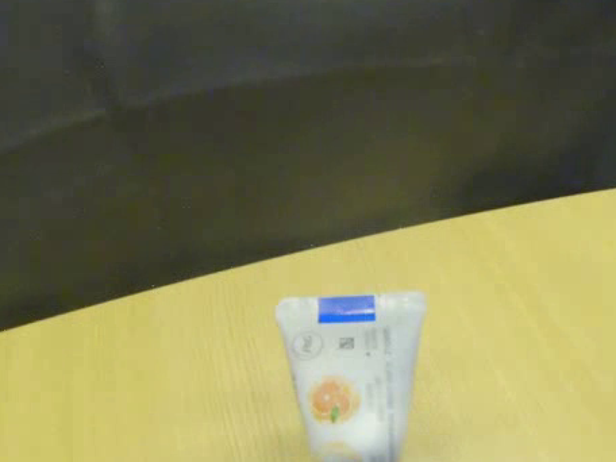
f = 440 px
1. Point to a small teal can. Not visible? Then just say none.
none
2. Could you work out the distance between the spot at (285, 365) and the white printed toothpaste tube at (351, 388), in centimetres? Use a full sentence. Not visible? Then just say none.
The distance from the spot at (285, 365) to the white printed toothpaste tube at (351, 388) is 24.3 cm.
